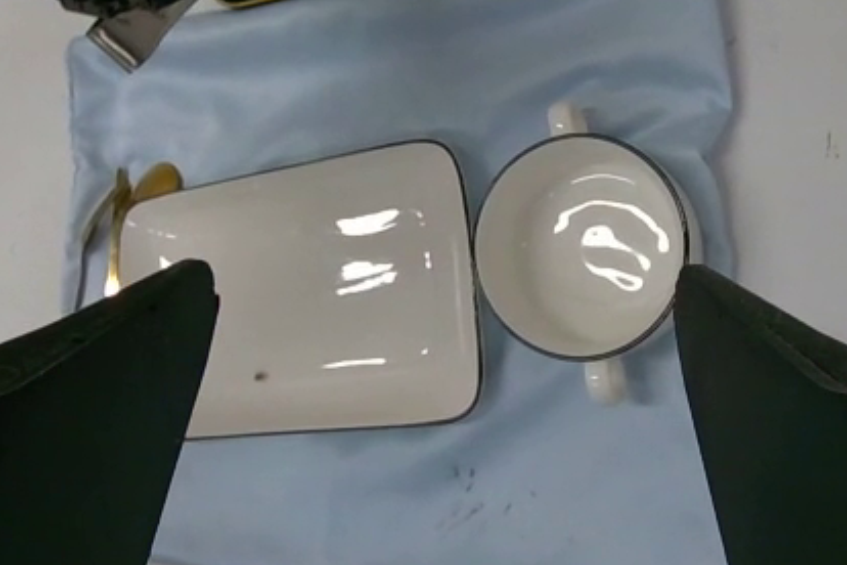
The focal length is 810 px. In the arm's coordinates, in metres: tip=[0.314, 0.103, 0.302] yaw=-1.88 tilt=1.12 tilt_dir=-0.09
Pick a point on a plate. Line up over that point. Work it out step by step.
Plate: pixel (311, 283)
Going straight down, the gripper lands at: (699, 319)
Offset right in the image ≈ -0.220 m
Offset up in the image ≈ 0.022 m
Image right, in the arm's axes = (cos(yaw), sin(yaw)) = (cos(-1.88), sin(-1.88)) = (-0.304, -0.953)
Image up, in the arm's axes = (-sin(yaw), cos(yaw)) = (0.953, -0.304)
Move = offset right × image right + offset up × image up = -0.220 × (-0.304, -0.953) + 0.022 × (0.953, -0.304) = (0.088, 0.203) m
New position = tip + move = (0.314, 0.103) + (0.088, 0.203) = (0.402, 0.306) m
Distance to move = √(0.088² + 0.203²) = 0.221 m
Lined up before the move (within 0.02 m)? 0.221 ≥ 0.02, so no
